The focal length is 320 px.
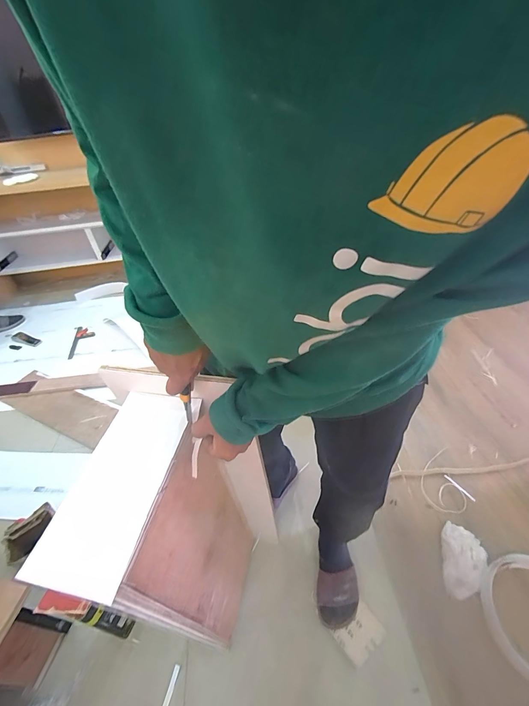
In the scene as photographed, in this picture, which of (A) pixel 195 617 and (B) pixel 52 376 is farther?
(B) pixel 52 376

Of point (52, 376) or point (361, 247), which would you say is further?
point (52, 376)

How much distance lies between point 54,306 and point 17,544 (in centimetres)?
154.4

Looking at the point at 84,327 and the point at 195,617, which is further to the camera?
the point at 84,327

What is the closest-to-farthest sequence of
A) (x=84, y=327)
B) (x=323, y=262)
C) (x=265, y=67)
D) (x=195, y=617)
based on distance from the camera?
(x=265, y=67), (x=323, y=262), (x=195, y=617), (x=84, y=327)

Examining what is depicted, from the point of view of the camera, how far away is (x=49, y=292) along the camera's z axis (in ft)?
7.084

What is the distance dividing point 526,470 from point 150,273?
1.281m

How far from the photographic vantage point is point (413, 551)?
2.871ft

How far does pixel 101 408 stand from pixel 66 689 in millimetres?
881

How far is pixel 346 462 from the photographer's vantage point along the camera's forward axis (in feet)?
1.729

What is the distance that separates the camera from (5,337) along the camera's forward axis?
178.4 centimetres

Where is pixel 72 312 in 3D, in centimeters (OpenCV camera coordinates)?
(-118.6, -25.0, 196.5)

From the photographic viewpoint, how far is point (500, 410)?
1193mm

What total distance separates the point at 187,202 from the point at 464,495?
1.146 m

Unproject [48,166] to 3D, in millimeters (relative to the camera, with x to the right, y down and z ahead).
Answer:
(-1318, -1135, 1934)

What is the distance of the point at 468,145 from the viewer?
0.126m

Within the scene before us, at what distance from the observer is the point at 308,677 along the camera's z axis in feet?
2.359

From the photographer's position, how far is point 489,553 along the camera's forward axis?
85.2 cm

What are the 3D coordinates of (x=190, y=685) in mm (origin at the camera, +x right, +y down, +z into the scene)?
(-168, 752, 719)

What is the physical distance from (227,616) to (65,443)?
91.4 cm

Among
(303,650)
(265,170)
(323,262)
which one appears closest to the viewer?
(265,170)

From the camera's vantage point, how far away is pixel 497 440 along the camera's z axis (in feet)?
3.603

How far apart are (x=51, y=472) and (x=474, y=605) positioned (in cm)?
136.6
